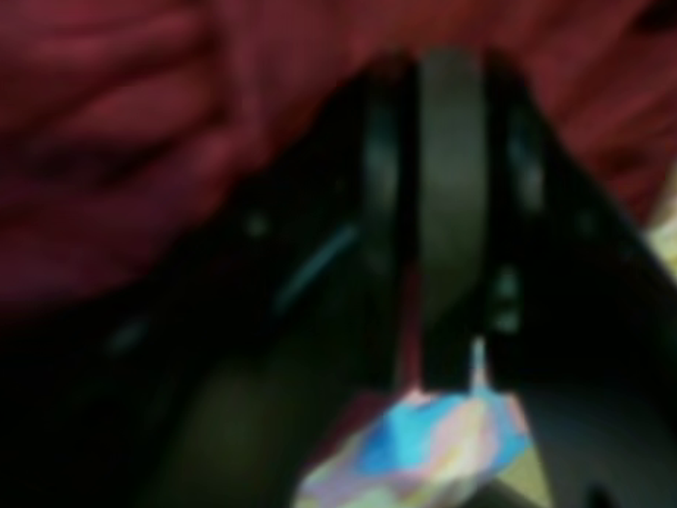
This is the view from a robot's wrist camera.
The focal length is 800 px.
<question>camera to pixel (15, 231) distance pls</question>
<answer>Somewhere near 5.0 inches.</answer>
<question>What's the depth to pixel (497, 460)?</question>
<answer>Looks like 6.8 inches.</answer>
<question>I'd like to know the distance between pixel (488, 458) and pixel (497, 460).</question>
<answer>Approximately 0.1 inches.</answer>
